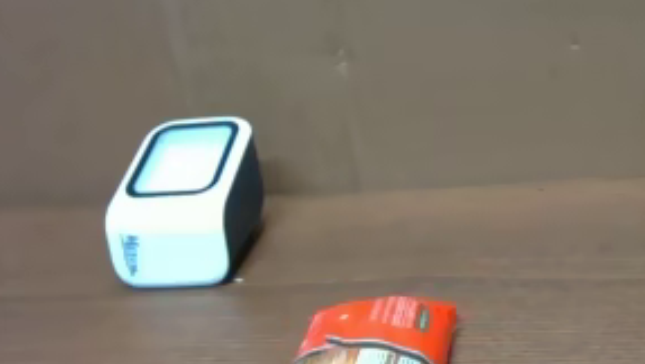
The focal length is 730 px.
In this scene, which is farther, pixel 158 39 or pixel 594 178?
pixel 158 39

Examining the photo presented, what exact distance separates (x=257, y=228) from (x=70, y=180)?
0.743ft

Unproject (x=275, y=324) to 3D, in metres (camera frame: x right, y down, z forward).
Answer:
(-0.028, 0.093, 0.480)

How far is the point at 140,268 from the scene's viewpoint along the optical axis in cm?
54.9

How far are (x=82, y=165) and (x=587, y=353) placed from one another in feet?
1.714

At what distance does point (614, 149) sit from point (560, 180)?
53mm

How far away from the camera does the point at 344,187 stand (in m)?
0.670

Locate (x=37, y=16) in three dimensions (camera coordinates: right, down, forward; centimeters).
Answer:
(-24.1, -14.2, 68.7)

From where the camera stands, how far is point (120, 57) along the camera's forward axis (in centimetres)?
68.0

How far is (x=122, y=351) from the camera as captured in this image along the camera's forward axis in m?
0.485

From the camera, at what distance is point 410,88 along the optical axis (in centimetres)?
61.5

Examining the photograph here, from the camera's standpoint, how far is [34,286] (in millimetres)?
596

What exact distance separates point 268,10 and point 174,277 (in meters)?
0.232

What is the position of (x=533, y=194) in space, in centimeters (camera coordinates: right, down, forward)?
(17.7, 1.0, 59.2)

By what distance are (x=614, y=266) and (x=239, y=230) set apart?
0.274 metres

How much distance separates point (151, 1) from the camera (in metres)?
0.649

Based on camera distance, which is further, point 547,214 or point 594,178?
point 594,178

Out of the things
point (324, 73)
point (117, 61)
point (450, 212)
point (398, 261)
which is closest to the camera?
point (398, 261)

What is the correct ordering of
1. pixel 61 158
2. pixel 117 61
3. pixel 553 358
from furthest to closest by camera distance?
pixel 61 158 → pixel 117 61 → pixel 553 358

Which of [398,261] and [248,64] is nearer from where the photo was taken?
[398,261]

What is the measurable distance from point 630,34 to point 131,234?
402 mm

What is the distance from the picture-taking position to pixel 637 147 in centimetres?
57.7

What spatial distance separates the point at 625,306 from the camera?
0.420 metres
